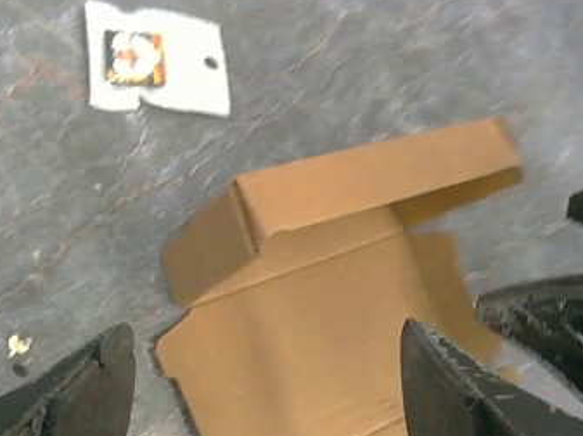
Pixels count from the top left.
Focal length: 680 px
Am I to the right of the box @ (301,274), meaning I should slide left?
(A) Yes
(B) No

(B) No

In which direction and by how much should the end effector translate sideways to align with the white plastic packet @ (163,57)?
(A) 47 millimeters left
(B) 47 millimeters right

(A) 47 millimeters left

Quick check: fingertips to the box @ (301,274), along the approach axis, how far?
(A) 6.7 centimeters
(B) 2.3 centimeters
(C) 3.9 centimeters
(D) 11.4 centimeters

(D) 11.4 centimeters

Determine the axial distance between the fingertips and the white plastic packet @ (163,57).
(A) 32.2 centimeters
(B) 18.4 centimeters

(B) 18.4 centimeters

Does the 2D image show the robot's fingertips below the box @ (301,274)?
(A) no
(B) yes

(B) yes

